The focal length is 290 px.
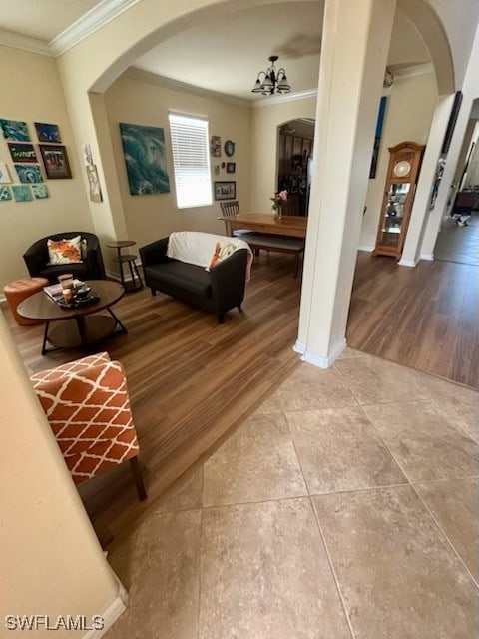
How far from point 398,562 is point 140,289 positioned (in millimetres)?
3739

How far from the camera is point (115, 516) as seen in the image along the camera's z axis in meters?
1.35

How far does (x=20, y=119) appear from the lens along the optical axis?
3.37 meters

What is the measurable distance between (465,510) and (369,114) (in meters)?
2.20

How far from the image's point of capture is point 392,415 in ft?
6.13

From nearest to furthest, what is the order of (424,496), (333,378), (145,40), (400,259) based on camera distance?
(424,496), (333,378), (145,40), (400,259)

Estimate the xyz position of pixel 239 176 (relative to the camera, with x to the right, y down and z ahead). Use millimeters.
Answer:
(11, -3224, 6461)

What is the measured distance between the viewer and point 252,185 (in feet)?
22.3

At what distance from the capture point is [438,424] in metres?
1.80

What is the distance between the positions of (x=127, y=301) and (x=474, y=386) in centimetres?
356

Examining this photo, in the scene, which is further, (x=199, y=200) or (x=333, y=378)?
(x=199, y=200)

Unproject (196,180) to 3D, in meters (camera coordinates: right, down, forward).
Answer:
(-0.84, -2.69, 5.55)

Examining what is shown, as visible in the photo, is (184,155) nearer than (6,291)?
No

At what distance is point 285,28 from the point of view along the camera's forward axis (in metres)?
3.07

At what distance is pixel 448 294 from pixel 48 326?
4.59m

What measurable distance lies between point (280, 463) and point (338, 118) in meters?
2.01

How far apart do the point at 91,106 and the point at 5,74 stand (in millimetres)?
874

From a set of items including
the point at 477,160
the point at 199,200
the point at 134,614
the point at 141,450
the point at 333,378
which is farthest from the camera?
the point at 477,160

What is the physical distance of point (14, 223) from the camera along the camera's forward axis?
11.7 ft

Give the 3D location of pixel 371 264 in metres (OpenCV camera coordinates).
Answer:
(2.22, -0.93, 4.83)

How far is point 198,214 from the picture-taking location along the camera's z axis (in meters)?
5.75

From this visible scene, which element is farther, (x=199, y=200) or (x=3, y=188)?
(x=199, y=200)

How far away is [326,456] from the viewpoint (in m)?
1.61
